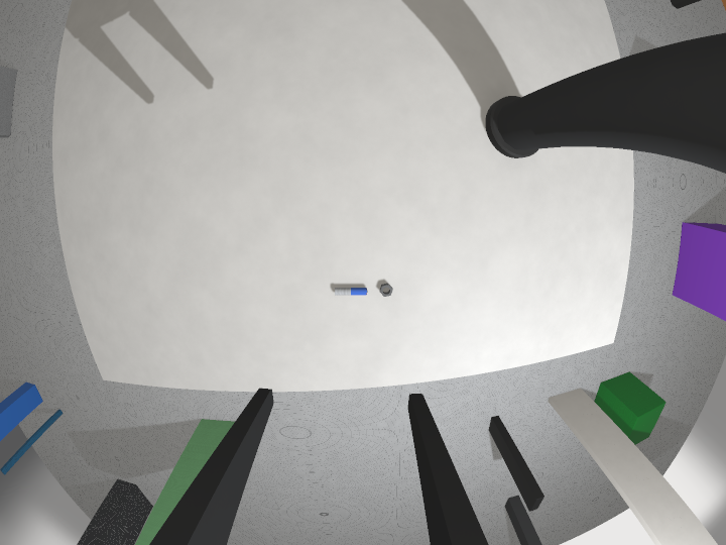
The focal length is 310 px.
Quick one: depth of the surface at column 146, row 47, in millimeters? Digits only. 312
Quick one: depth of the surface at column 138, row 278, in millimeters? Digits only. 412
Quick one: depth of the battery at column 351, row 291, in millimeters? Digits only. 418
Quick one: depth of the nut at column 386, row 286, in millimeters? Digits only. 420
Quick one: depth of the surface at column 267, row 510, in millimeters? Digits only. 1861
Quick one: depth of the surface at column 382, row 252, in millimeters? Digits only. 416
